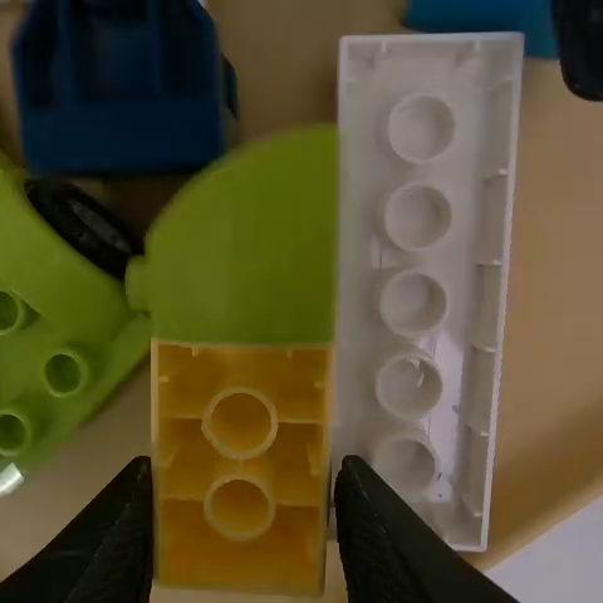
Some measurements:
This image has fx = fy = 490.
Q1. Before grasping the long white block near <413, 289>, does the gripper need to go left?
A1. no

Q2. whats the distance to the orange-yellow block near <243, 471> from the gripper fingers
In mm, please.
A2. 20

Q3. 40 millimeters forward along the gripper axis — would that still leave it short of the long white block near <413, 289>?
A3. no

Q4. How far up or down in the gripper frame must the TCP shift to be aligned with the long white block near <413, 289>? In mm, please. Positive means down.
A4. -34

